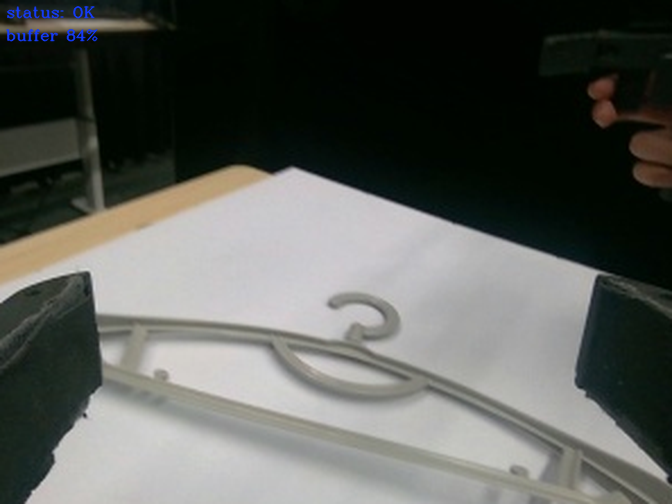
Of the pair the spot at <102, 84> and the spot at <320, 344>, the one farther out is the spot at <102, 84>.
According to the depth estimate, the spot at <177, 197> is 0.64 m from the camera.
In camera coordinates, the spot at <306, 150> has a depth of 1.40 m.
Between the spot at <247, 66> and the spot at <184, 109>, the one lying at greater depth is the spot at <184, 109>.
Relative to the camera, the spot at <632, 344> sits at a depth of 0.08 m.
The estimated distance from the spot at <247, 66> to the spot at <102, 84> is 1.06 m.
